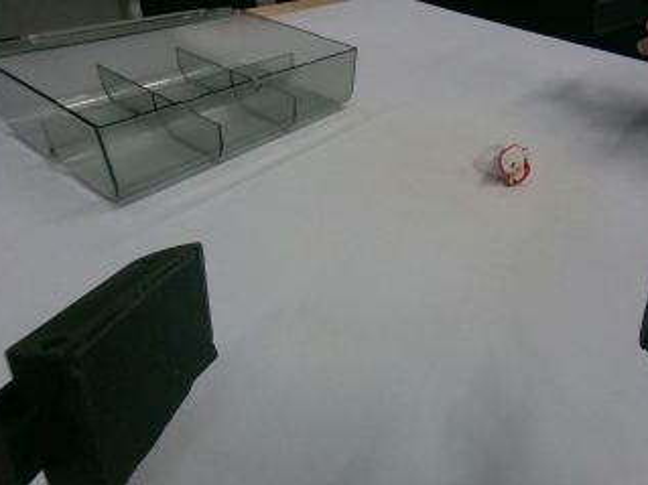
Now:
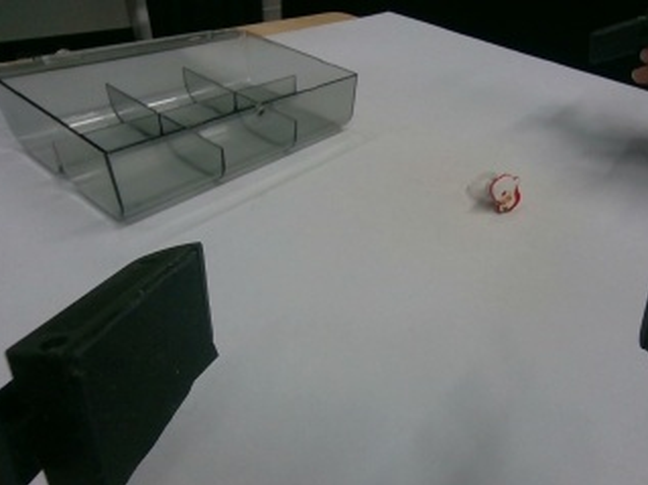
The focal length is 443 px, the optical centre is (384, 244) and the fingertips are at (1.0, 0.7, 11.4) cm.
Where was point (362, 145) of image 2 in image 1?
[364, 122]
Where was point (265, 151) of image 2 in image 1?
[263, 129]
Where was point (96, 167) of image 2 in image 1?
[89, 148]
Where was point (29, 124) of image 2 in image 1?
[19, 107]
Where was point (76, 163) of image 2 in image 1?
[67, 144]
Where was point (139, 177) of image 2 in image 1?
[134, 157]
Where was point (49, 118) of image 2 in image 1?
[37, 96]
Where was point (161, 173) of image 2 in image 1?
[157, 153]
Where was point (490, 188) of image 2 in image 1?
[498, 161]
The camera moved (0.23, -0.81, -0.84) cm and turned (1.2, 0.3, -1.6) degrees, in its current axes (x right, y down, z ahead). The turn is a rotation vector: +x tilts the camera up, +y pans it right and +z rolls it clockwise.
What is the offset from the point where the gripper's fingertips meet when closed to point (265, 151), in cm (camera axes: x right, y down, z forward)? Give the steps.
Same point in image 1: (263, 129)
Lens distortion: small
Without the rotation = (263, 129) rotated by (-1.2, -0.3, 1.6) degrees = (264, 135)
Parallax in y = 135 − 151 = -16 px
Pixels from centre = 135 − 244 = -109 px
Depth = (focal length × move down − pixels from centre × move ahead) / parallax = (443 × (-0.81) − (-109) × (-0.84)) / (-16) = (-358.83 − 91.56) / (-16) = -450.39 / (-16) = 28.1 cm
Right of the camera = (x − centre x) × depth / focal length = (265 − 384) × 28.1 / 443 = -7.5 cm
Down from the camera = (y − centre y) × depth / focal length = (151 − 244) × 28.1 / 443 = -5.9 cm
Offset = (right, down, depth) − fingertips = (-7.5, -5.9, 28.1) − (1.0, 0.7, 11.4) = (-8.5, -6.6, 16.7) cm
Between the fingers? no
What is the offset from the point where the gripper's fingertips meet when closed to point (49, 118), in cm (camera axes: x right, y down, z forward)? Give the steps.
Same point in image 1: (37, 96)
Lens distortion: small
Without the rotation = (37, 96) rotated by (-1.2, -0.3, 1.6) degrees = (40, 96)
Parallax in y = 96 − 118 = -22 px
Pixels from centre = 96 − 244 = -148 px
Depth = (focal length × move down − pixels from centre × move ahead) / parallax = (443 × (-0.81) − (-148) × (-0.84)) / (-22) = (-358.83 − 124.32) / (-22) = -483.15 / (-22) = 22.0 cm
Right of the camera ≈ -16.8 cm
Down from the camera ≈ -6.3 cm
Offset = (right, down, depth) − fingertips = (-16.8, -6.3, 22.0) − (1.0, 0.7, 11.4) = (-17.8, -7.0, 10.6) cm
Between the fingers? no
